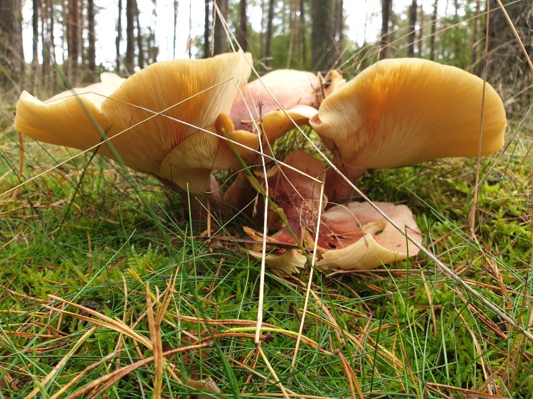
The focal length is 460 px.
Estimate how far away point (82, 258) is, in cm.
22.0
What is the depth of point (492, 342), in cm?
17.2
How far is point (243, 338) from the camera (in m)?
0.163
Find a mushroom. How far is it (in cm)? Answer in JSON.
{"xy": [142, 121], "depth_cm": 19.2}
